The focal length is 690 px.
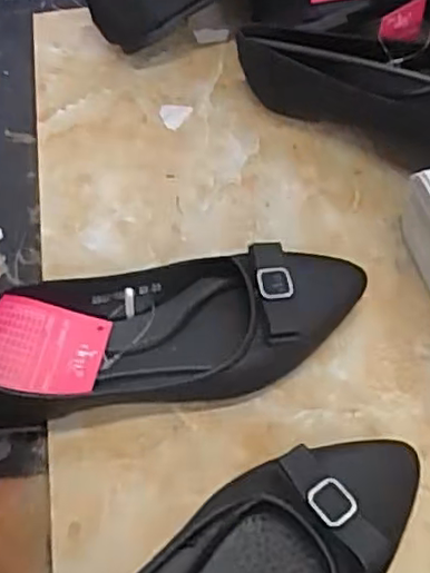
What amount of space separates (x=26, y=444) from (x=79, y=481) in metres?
0.047

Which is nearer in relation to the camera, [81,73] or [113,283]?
[113,283]

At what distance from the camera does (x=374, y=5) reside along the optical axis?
0.527m

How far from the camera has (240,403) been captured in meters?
0.428

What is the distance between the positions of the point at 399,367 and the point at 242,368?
10.3 cm

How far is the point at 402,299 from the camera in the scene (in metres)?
0.461

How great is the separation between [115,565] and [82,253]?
0.202m

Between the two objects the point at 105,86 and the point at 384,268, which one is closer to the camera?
the point at 384,268

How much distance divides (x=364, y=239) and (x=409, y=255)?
3.2 centimetres

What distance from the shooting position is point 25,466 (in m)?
0.426

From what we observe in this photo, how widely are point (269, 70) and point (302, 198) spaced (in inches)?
4.13

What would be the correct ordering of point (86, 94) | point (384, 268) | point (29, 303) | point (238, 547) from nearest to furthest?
1. point (238, 547)
2. point (29, 303)
3. point (384, 268)
4. point (86, 94)

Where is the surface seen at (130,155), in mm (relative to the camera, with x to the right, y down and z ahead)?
(-66, -103, 526)

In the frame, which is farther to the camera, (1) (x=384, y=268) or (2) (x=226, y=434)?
(1) (x=384, y=268)

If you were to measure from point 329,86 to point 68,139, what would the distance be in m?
0.209

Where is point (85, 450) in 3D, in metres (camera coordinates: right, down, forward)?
(-0.075, 0.093, 0.414)

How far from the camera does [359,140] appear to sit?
0.523 meters

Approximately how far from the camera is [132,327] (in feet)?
1.437

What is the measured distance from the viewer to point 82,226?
1.609 ft

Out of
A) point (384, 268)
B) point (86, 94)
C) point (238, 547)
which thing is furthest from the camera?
point (86, 94)

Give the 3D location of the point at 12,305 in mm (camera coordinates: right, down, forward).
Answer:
(-121, 10, 414)

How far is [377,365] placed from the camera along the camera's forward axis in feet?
1.441

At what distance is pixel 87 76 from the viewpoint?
57.2cm
